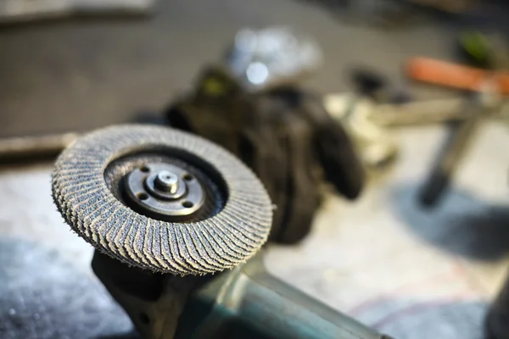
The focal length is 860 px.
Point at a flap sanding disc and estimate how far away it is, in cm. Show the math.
Position in the image: (156, 231)
Edges: (54, 170), (268, 230)
Size in the image = √((268 - 54)² + (230 - 170)²) = 222 px
Actual size ≈ 12.3 cm
Depth = focal length · actual size / size in the image = 860 · 12.3 / 222 = 47.6 cm
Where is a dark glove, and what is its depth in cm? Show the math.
Position in the image: (276, 144)
Edges: (198, 86), (352, 198)
Size in the image = √((352 - 198)² + (198 - 86)²) = 190 px
Actual size ≈ 14.9 cm
Depth = focal length · actual size / size in the image = 860 · 14.9 / 190 = 67.4 cm
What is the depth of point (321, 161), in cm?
68.4
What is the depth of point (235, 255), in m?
0.462
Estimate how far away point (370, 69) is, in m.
0.944
